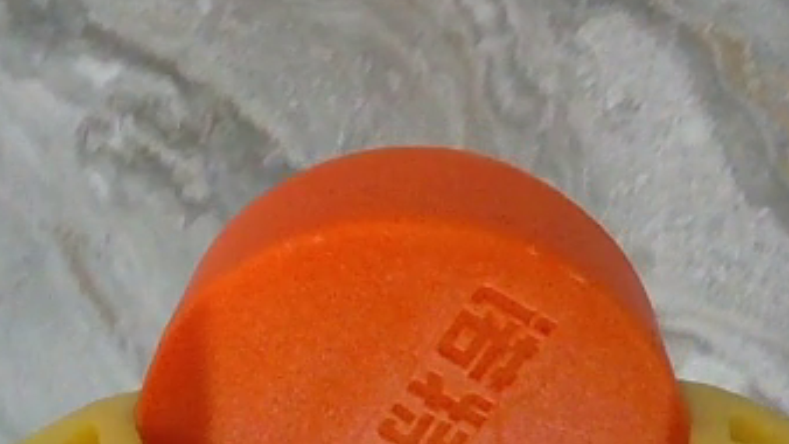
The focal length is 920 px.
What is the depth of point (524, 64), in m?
0.396
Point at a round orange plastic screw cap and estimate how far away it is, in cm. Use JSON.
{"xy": [412, 417], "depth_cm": 8.0}
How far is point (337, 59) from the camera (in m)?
0.442
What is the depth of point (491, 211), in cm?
8.0
